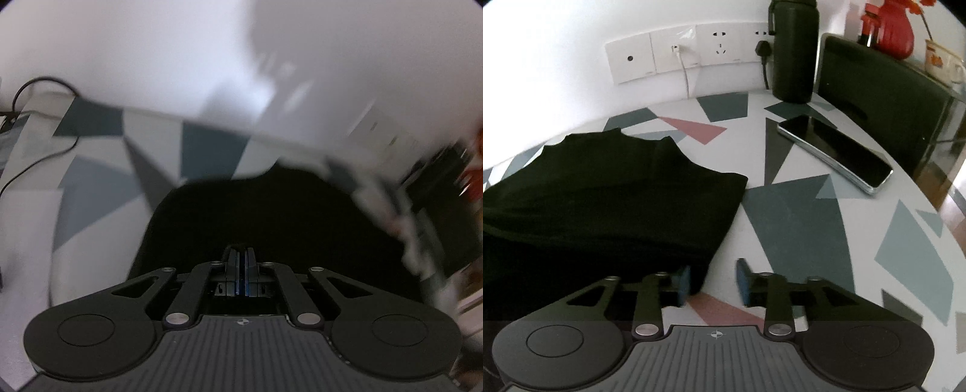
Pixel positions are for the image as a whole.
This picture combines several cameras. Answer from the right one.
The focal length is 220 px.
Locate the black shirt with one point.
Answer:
(612, 193)

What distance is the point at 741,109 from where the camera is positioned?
361 millimetres

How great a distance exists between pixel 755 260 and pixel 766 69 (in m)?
0.403

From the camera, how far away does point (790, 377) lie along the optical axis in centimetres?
3.8

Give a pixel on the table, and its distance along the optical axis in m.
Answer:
[799, 216], 0.209 m

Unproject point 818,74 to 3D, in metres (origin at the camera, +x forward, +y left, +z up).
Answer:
(0.398, -0.236, 0.307)

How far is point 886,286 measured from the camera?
0.495ft

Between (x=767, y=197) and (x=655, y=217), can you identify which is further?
(x=767, y=197)

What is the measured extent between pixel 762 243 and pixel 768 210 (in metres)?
0.039

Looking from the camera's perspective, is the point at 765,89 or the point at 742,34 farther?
the point at 765,89

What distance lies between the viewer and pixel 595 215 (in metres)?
0.196

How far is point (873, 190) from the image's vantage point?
0.209m

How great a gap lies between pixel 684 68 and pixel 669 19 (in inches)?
4.27

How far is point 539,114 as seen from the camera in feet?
1.118

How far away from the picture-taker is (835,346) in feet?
0.147

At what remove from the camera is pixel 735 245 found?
0.634 ft

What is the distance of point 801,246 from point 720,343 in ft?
0.514

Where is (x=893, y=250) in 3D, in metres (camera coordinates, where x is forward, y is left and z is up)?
(0.172, -0.184, -0.040)

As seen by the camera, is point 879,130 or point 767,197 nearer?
point 767,197
